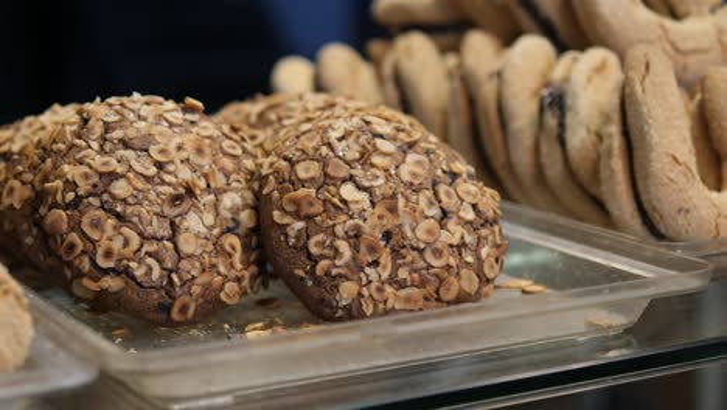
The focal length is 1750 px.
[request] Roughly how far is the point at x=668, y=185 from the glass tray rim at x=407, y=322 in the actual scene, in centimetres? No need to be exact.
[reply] ~21 cm.
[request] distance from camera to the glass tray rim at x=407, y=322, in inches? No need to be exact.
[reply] ~27 in.
